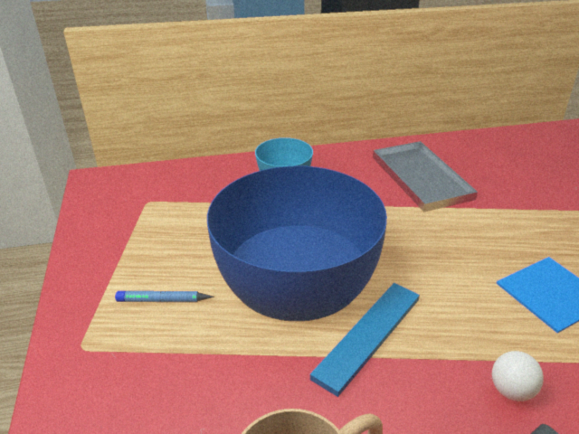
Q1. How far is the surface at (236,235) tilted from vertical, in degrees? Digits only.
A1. 20

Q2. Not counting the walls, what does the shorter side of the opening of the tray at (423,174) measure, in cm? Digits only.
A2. 6.8

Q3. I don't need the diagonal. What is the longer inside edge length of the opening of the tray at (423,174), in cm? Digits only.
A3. 13.3

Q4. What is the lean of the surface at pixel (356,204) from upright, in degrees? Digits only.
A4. 7

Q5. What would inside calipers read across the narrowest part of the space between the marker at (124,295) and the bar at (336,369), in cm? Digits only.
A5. 13.2

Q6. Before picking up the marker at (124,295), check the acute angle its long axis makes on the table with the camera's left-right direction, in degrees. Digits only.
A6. 2

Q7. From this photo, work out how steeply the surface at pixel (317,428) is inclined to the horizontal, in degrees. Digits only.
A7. 90

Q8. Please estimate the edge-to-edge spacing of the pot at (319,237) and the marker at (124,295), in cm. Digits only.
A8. 1.7

